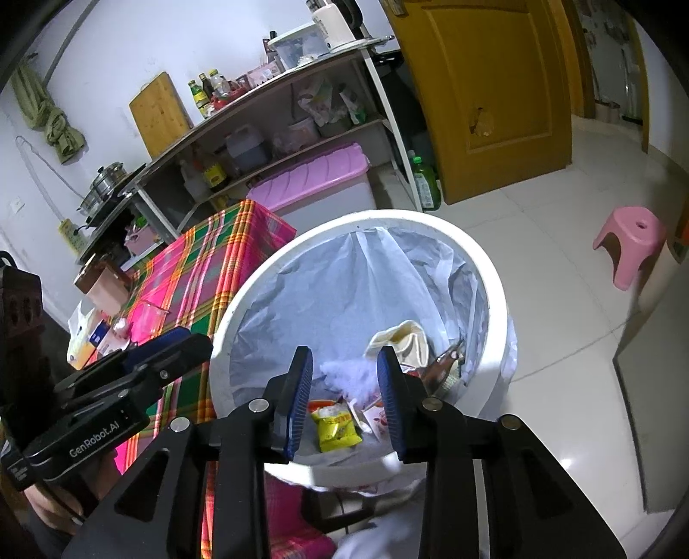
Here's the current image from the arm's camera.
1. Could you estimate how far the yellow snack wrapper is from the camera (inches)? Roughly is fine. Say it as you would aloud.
nine inches
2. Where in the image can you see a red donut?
no red donut in this image
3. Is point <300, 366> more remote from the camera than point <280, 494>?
no
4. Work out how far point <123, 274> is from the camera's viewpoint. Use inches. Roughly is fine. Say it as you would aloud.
seventeen inches
